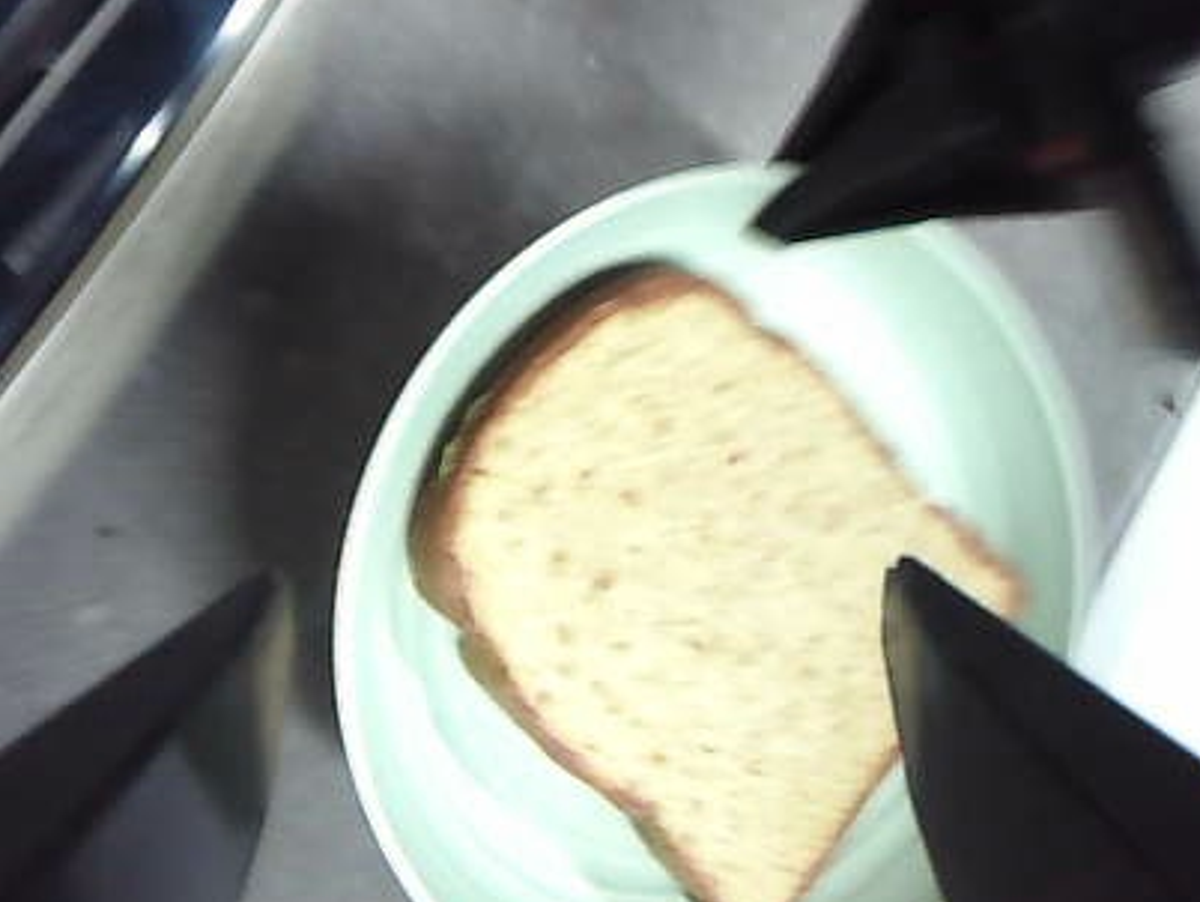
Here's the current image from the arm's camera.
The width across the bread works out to 12.7 cm.
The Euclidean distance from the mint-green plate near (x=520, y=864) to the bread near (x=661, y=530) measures 8.9 cm.
